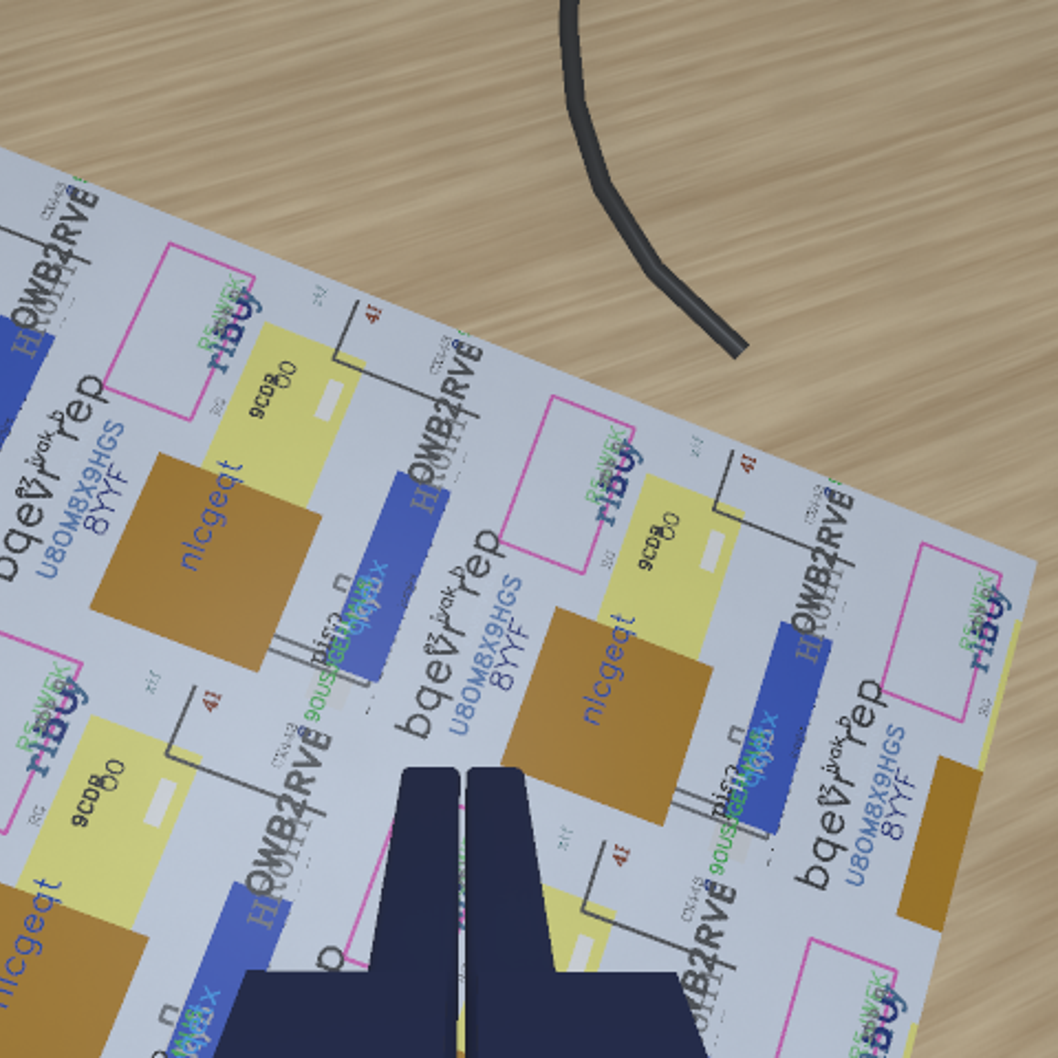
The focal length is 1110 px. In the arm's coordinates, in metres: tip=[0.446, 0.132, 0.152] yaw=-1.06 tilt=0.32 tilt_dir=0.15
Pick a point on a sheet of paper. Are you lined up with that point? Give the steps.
Sheet of paper: at (289, 598)
Where the gripper would land: (418, 796)
Offset right in the picture ≈ -0.031 m
Offset up in the picture ≈ 0.046 m
Picture right, in the arm's axes = (cos(yaw), sin(yaw)) = (cos(-1.06), sin(-1.06)) = (0.489, -0.872)
Picture up, in the arm's axes = (-sin(yaw), cos(yaw)) = (0.872, 0.489)
Move = offset right * picture right + offset up * picture up = -0.031 * (0.489, -0.872) + 0.046 * (0.872, 0.489) = (0.025, 0.050) m
New position = tip + move = (0.446, 0.132) + (0.025, 0.050) = (0.471, 0.182) m
Distance to move = sqrt(0.025^2 + 0.050^2) = 0.056 m
Lined up (within 0.02 m)? 0.056 >= 0.02, so no
